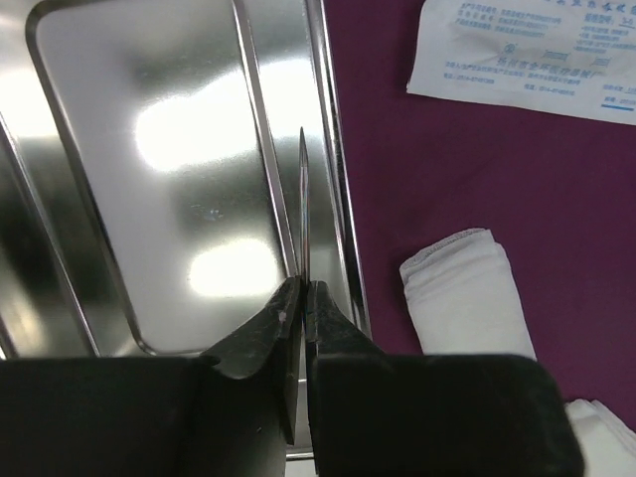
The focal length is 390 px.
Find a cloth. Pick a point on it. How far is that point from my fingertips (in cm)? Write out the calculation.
Where the fingertips would meet: at (305, 286), depth ≈ 14.9 cm
Cloth: at (460, 290), depth ≈ 18.3 cm
Forward = object depth - fingertip depth = 18.3 - 14.9 = 3.4 cm
Right of the fingertips ≈ 7.2 cm
Down from the fingertips ≈ 0.6 cm
Distance = √(forward² + right² + down²) = √(3.4² + 7.2² + 0.6²) = 8.0 cm
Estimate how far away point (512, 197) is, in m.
0.180
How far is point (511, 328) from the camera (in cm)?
18.8
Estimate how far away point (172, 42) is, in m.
0.163
